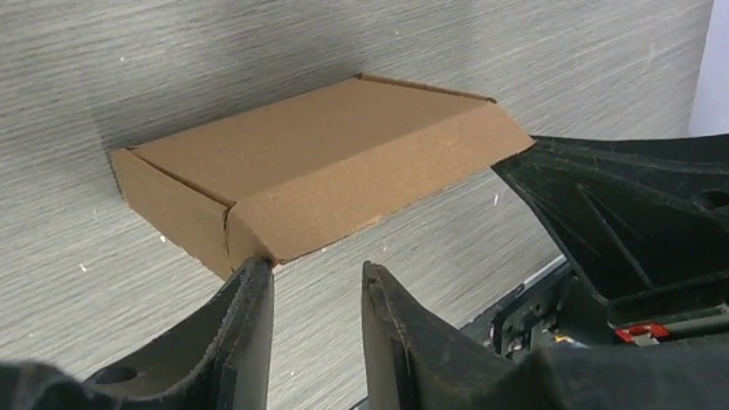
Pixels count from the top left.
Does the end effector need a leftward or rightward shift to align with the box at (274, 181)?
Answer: Left
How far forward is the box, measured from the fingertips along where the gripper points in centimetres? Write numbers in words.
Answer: Three centimetres
